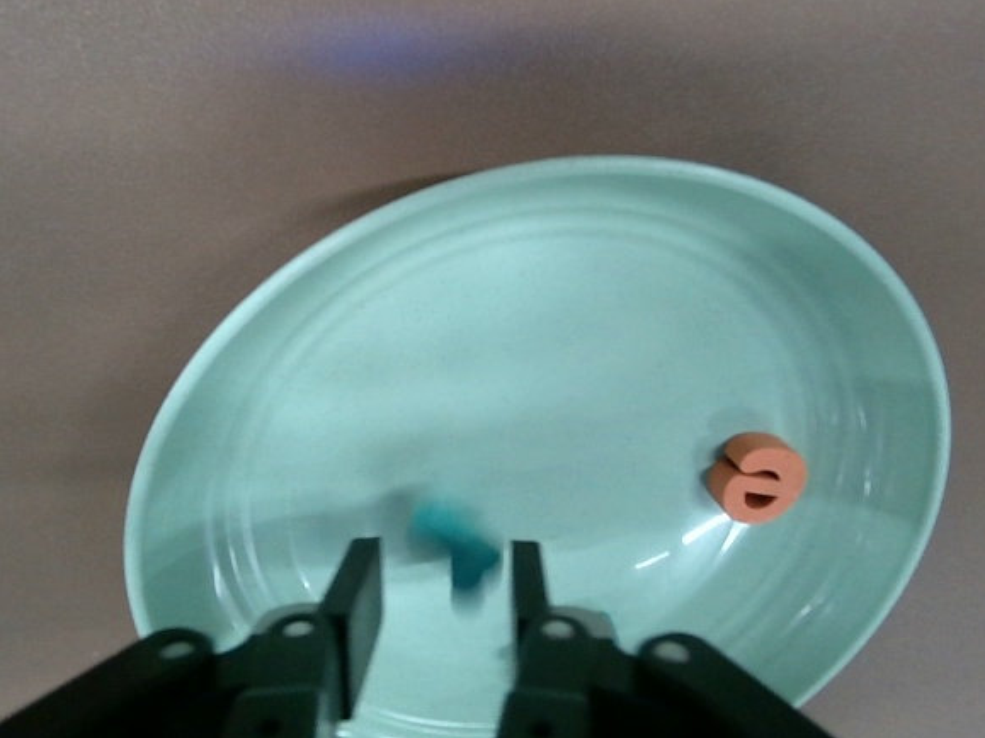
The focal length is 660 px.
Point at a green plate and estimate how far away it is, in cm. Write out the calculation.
Position in the image: (540, 322)
Opposite edges: (127, 504), (945, 397)
Span in pixels = √((945 − 127)² + (504 − 397)²) = 825 px
Real span ≈ 18.3 cm
Distance = focal length × real span ÷ span in pixels = 660 × 18.3 ÷ 825 = 14.6 cm
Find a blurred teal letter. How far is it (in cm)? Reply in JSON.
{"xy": [460, 544], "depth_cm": 17.7}
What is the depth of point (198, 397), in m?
0.130
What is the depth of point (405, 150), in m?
0.139
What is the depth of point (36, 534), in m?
0.165
